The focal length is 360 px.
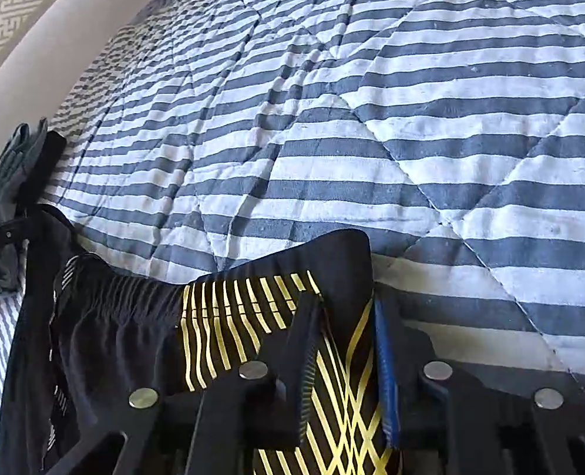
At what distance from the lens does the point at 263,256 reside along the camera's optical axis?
159 mm

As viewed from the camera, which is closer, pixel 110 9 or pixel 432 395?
pixel 432 395

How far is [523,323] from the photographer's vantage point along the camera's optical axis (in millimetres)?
95

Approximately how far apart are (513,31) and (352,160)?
111 mm

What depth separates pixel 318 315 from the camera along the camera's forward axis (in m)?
0.103

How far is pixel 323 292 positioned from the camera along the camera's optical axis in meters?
0.123

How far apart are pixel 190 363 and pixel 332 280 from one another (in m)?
0.073

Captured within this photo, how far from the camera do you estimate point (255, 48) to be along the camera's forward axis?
0.261 meters

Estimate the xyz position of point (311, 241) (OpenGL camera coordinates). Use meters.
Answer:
(0.007, -0.001, -0.139)

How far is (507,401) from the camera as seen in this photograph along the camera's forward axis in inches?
2.38

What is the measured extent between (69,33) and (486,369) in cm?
94.7

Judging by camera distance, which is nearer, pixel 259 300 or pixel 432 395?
pixel 432 395

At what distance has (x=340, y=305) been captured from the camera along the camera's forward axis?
115mm

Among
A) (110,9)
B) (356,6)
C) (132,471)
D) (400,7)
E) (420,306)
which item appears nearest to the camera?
(132,471)

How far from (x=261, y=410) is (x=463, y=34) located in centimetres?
19.1

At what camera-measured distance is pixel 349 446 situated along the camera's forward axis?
93 millimetres

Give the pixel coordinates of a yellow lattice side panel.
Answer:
(319, 446)

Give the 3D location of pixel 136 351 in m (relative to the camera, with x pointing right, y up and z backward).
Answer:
(-0.078, -0.056, -0.161)
